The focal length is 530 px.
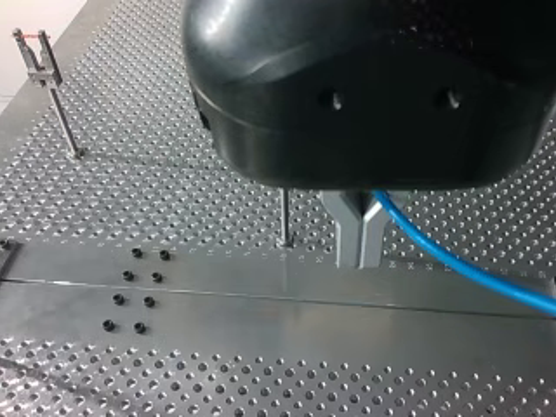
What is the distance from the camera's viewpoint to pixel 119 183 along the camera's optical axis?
26.20 inches

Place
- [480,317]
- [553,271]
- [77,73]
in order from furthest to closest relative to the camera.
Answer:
[77,73] > [553,271] > [480,317]

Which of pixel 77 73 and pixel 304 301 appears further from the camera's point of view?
pixel 77 73

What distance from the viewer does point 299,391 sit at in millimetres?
469

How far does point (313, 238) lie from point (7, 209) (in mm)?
356

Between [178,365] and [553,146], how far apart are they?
556 mm

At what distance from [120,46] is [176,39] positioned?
8.9 centimetres

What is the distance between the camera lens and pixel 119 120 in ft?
2.469

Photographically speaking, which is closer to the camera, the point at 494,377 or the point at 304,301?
the point at 494,377

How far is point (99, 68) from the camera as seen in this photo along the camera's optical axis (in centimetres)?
84.7

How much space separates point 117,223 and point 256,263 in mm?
171

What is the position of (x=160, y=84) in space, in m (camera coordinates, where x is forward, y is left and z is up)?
(0.815, 0.175, 0.186)

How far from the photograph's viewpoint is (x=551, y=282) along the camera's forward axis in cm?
54.2

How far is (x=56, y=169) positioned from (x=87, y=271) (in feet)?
0.588

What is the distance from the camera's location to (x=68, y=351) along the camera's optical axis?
508 mm

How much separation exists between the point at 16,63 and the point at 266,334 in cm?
169.9

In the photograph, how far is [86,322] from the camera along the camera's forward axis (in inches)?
20.83

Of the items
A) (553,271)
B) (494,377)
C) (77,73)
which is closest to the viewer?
(494,377)

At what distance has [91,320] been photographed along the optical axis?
0.530 m

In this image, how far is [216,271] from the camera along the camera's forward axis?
1.861ft

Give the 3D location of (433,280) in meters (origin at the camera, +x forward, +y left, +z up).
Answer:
(0.549, -0.165, -0.077)

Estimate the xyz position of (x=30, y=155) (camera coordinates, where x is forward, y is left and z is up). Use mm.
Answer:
(705, 315, 67)

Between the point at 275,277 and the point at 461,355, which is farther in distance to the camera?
the point at 275,277
